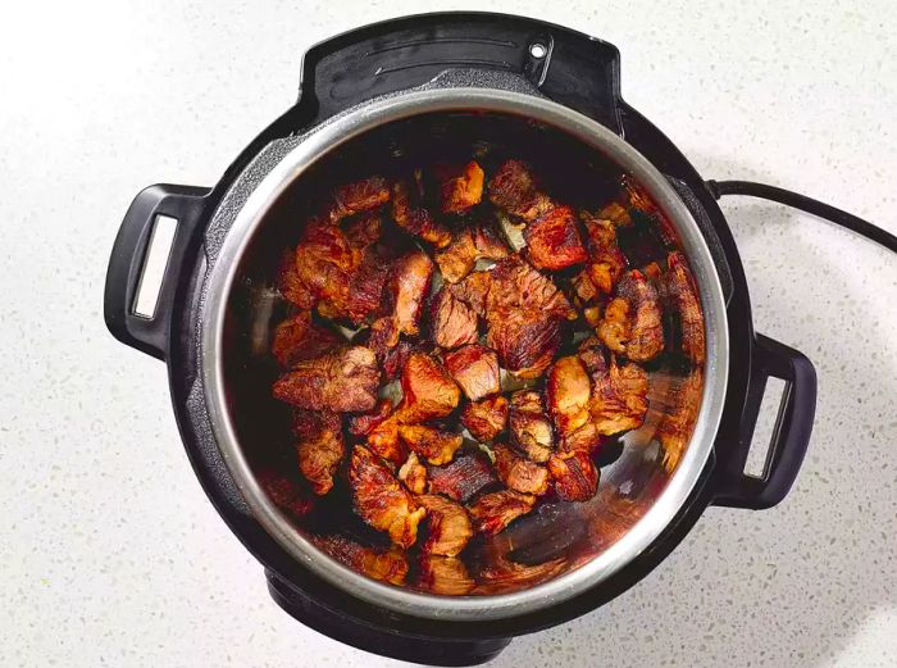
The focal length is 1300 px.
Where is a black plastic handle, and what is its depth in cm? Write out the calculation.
Location: (782, 431)
Opposite edges: (751, 508), (792, 349)
Span in the image = √((792 − 751)² + (508 − 349)²) = 164 px
True span ≈ 7.9 cm
Depth = focal length × true span / span in the image = 1300 × 7.9 / 164 = 62.6 cm
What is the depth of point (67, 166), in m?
0.706
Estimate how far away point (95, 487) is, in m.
0.704
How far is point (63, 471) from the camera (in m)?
0.705
